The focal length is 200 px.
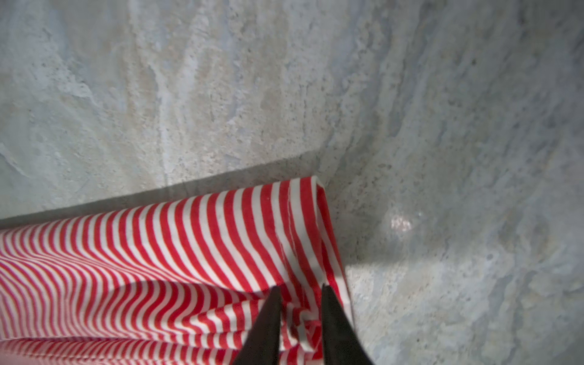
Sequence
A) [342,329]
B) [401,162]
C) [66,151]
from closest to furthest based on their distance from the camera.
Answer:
[342,329]
[401,162]
[66,151]

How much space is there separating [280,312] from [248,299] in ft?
0.082

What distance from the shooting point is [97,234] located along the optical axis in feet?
0.345

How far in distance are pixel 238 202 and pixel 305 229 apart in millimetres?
30

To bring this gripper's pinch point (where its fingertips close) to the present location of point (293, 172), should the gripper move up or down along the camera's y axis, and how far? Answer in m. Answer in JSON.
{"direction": "up", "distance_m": 0.054}

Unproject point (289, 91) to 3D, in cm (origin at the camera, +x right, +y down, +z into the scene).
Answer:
(-0.3, -3.6, 8.9)

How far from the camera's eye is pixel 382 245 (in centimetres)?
10.2

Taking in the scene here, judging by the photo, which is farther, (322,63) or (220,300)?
(220,300)

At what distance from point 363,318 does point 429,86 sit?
0.374ft

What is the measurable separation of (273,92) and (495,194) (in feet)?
0.338

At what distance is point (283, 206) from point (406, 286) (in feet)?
0.259

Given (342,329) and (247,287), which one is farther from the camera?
(247,287)

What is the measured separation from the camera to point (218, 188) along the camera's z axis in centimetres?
10.8

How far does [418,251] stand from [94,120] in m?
0.179

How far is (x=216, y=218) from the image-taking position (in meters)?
0.088

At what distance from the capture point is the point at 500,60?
74 millimetres

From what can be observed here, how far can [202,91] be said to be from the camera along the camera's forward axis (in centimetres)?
9.5

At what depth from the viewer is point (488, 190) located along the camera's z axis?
86 mm

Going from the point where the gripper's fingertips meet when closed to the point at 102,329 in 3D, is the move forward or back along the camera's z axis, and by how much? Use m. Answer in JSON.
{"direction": "forward", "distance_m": 0.032}

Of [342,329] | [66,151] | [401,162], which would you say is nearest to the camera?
[342,329]

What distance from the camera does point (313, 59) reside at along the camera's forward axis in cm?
8.4

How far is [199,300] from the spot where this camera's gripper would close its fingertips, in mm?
53

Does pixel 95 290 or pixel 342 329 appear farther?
pixel 95 290

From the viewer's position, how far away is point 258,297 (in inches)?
3.85

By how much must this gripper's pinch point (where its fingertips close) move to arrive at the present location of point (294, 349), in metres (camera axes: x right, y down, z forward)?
(-0.001, 0.023, 0.001)

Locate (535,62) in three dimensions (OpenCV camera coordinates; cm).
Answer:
(8.5, -3.9, 7.2)

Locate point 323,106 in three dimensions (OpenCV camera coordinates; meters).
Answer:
(0.012, -0.030, 0.088)
